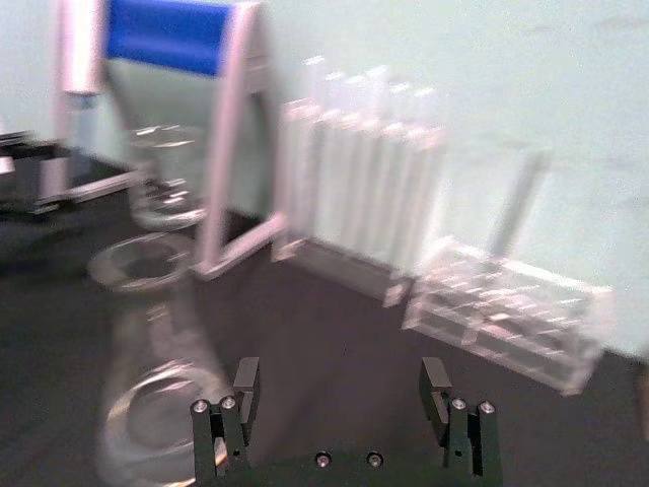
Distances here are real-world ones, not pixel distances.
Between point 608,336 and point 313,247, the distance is 34 cm.
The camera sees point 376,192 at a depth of 47 cm.
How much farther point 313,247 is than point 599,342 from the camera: 20 cm.
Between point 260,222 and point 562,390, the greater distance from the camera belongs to point 260,222.
